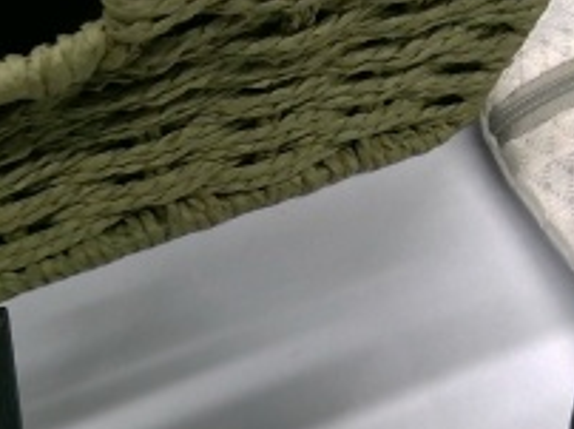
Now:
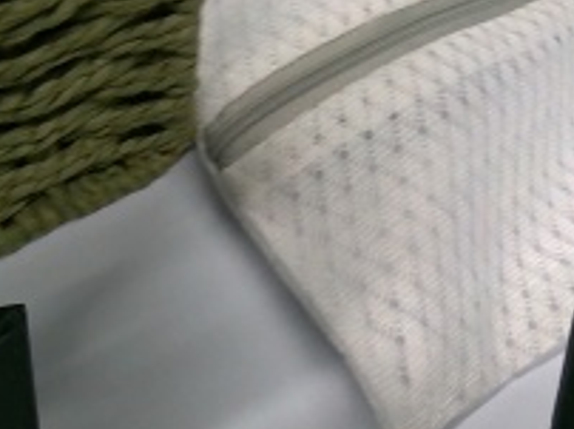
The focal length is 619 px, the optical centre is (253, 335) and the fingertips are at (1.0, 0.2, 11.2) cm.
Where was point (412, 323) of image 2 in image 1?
out of view
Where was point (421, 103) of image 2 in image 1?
out of view
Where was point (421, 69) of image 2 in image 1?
out of view
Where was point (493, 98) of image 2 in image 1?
out of view
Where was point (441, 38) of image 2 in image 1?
out of view
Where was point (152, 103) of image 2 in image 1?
[470, 74]
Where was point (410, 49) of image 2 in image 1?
out of view
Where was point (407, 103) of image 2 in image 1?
out of view
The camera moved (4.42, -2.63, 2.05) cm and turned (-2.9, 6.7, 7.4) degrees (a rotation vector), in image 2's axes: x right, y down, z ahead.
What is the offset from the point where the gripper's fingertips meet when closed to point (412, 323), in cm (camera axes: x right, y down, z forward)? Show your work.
In image 1: out of view, so can't triangulate
Depth ≈ 14.0 cm
Right of the camera = (x - centre x) · depth / focal length = (412 - 253) · 14.0 / 619 = 3.6 cm
Down from the camera = (y - centre y) · depth / focal length = (323 - 335) · 14.0 / 619 = -0.3 cm
Offset = (right, down, depth) - fingertips = (3.6, -0.3, 14.0) - (1.0, 0.2, 11.2) = (2.6, -0.5, 2.8) cm
Between the fingers? no
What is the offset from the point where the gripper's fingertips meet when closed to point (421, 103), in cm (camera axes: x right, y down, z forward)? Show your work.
In image 1: out of view, so can't triangulate
Depth ≈ 14.7 cm
Right of the camera = (x - centre x) · depth / focal length = (421 - 253) · 14.7 / 619 = 4.0 cm
Down from the camera = (y - centre y) · depth / focal length = (103 - 335) · 14.7 / 619 = -5.5 cm
Offset = (right, down, depth) - fingertips = (4.0, -5.5, 14.7) - (1.0, 0.2, 11.2) = (3.0, -5.7, 3.5) cm
Between the fingers? no
